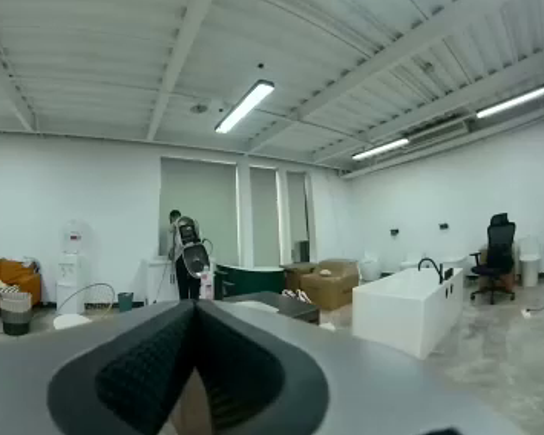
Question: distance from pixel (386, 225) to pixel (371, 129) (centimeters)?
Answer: 237.3 centimeters

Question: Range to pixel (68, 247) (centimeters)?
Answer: 230.3 centimeters

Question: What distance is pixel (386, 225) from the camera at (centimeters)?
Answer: 545.6 centimeters

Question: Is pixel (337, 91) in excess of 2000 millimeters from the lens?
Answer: Yes

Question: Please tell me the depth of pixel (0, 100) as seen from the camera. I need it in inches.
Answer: 54.3 inches

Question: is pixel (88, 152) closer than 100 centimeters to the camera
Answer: No

